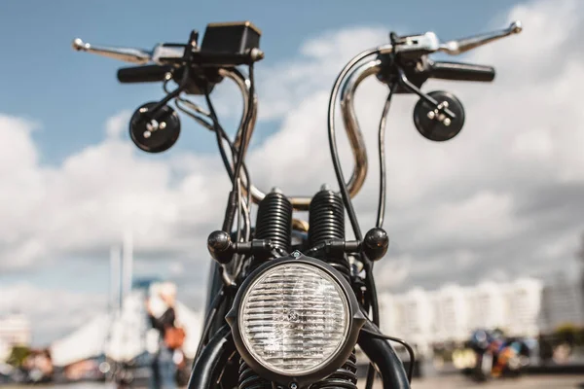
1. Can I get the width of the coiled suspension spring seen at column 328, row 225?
0.05 metres
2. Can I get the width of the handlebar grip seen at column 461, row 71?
0.03 metres
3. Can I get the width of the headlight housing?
0.15 metres
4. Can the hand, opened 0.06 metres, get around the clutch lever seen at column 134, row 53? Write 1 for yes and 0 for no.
1
